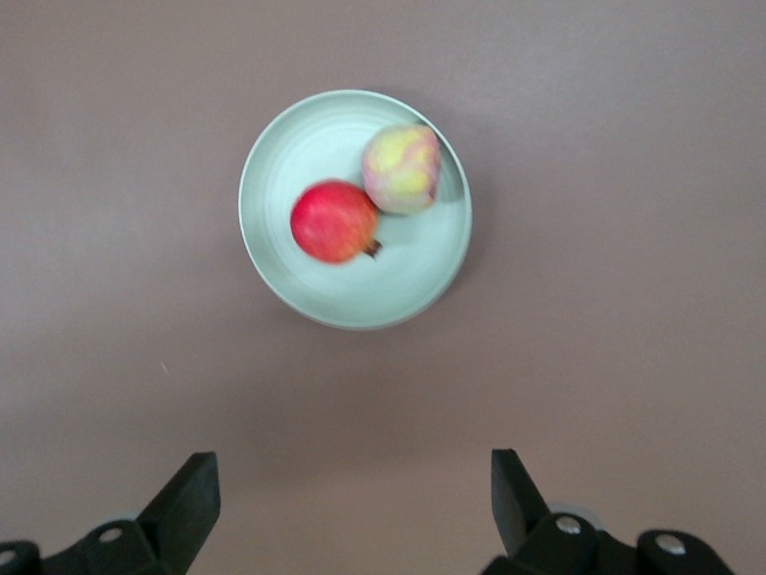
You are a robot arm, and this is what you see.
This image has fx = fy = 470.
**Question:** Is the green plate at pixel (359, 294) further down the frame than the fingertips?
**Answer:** no

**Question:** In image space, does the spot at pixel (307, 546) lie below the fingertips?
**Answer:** yes

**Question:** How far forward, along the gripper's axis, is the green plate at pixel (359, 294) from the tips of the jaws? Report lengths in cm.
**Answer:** 32.5

